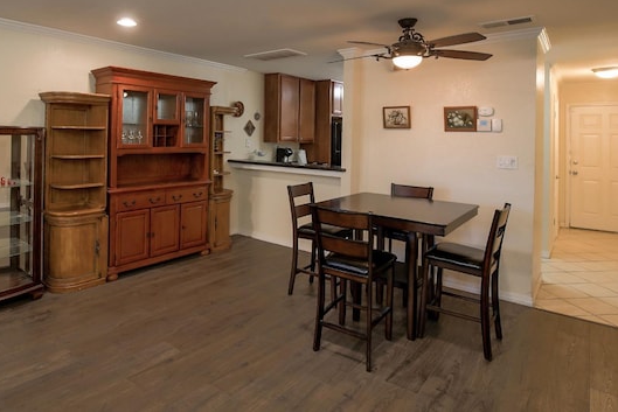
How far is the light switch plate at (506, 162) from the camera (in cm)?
370.7
